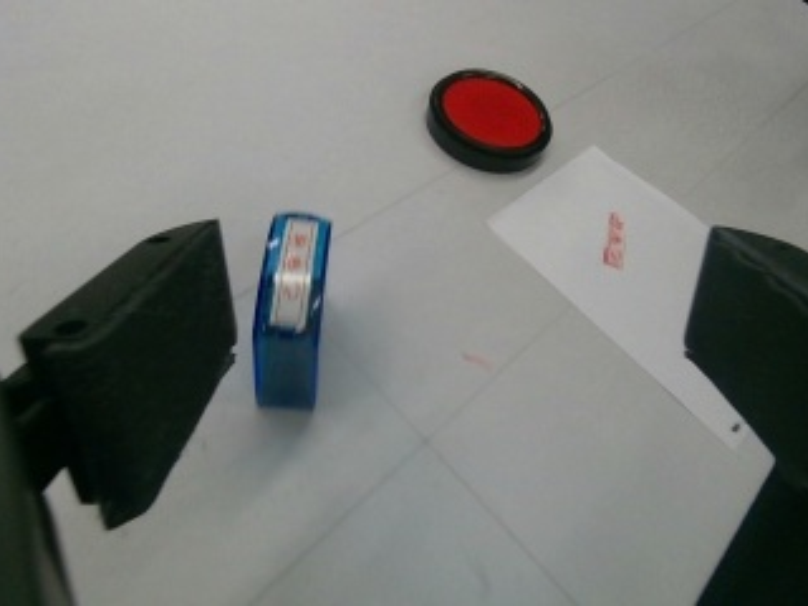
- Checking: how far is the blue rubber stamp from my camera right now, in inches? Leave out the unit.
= 6.2
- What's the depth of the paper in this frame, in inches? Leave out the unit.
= 11.0
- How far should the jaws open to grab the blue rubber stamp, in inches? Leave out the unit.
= 0.8
